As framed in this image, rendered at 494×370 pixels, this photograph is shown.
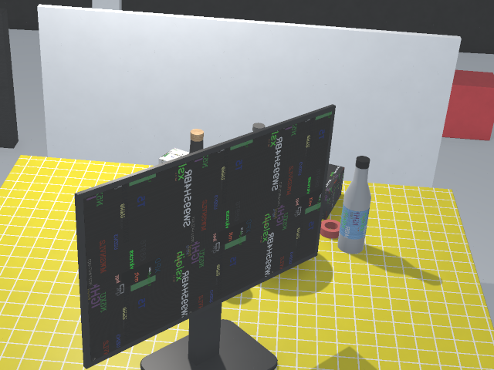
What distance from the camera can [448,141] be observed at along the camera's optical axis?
4.30m

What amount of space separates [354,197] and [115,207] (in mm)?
749

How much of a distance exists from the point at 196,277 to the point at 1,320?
465 millimetres

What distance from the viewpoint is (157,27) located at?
2.33 meters

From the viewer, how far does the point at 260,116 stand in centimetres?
244.3

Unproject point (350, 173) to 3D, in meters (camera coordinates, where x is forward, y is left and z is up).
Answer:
(2.521, -0.308, 0.036)

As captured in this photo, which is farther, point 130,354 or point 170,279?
point 130,354

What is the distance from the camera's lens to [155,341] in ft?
5.34

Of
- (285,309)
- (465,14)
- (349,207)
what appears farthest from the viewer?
(465,14)

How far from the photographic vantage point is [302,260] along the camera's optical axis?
5.355 feet

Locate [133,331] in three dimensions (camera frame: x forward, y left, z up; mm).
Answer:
(1387, 186, -241)

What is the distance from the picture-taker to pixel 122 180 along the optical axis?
1230 millimetres

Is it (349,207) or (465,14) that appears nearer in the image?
(349,207)

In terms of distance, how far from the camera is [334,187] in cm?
204.4

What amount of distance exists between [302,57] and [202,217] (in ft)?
3.51

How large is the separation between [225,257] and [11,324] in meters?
0.48

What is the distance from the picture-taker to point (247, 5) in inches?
206.23
